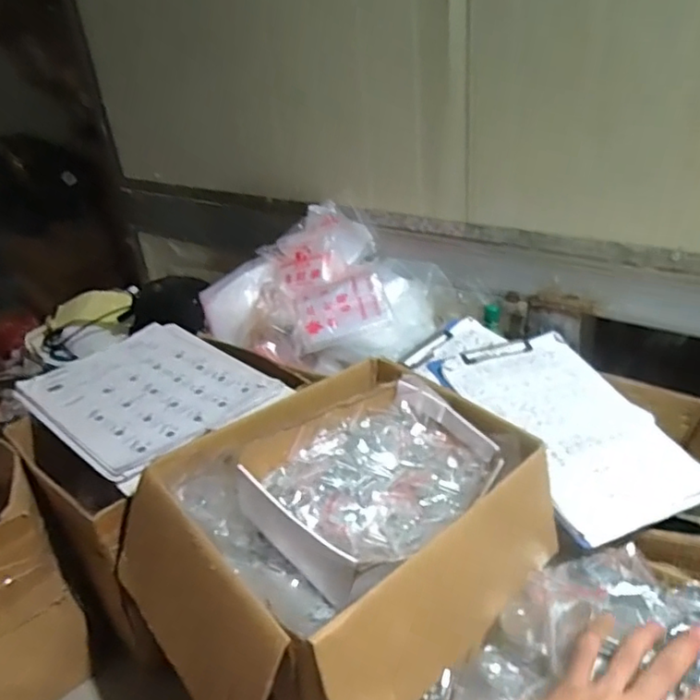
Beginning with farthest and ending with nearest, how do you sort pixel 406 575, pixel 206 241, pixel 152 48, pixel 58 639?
pixel 206 241, pixel 152 48, pixel 58 639, pixel 406 575

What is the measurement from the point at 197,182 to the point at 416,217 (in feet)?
1.996

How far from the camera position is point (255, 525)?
22.14 inches

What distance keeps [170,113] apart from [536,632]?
117.8 centimetres

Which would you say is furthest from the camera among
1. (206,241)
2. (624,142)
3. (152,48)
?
(206,241)

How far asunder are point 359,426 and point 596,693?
1.046ft

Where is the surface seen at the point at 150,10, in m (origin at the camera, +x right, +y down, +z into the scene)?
(-0.397, -0.676, 1.165)

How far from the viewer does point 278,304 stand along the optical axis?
2.862 ft

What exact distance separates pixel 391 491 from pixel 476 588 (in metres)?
0.115

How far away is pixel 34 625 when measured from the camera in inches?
24.17

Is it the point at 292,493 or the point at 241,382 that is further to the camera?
the point at 241,382

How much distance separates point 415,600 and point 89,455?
0.377 metres

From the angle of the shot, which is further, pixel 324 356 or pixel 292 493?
pixel 324 356

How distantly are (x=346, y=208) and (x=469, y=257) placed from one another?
0.241 meters

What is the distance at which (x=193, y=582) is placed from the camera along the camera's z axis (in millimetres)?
472

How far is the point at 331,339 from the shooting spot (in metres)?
0.846

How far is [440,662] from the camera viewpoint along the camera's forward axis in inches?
19.52

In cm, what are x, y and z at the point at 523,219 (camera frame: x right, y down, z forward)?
(24.2, -18.3, 81.8)

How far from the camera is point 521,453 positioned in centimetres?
57.7

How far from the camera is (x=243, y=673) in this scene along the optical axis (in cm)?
41.6

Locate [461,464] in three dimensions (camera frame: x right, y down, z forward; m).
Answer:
(0.117, 0.120, 0.613)

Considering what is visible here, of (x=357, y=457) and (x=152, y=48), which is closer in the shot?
(x=357, y=457)

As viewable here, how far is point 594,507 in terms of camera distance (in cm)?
61.9
